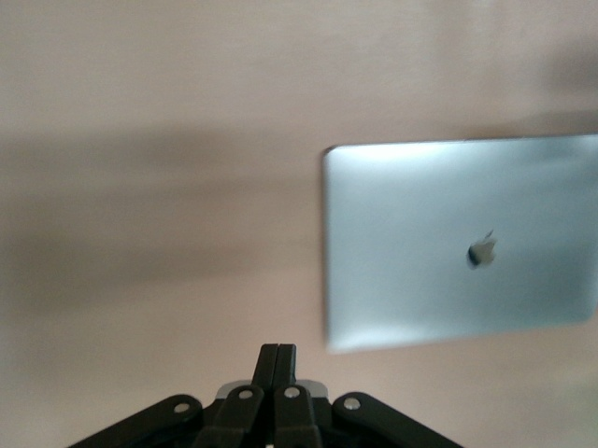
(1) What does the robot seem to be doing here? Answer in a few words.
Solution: Approaching a closed laptop
(2) Which one's further back, the laptop @ (458, 243) or the surface at (37, 57)?
Solution: The laptop @ (458, 243).
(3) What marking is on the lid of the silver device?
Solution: It has a shiny apple-shaped logo with a bite taken out of it.
(4) distance the laptop @ (458, 243) and the surface at (145, 151)
I need it in inches.
Solution: 12.0 inches.
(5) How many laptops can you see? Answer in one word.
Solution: One
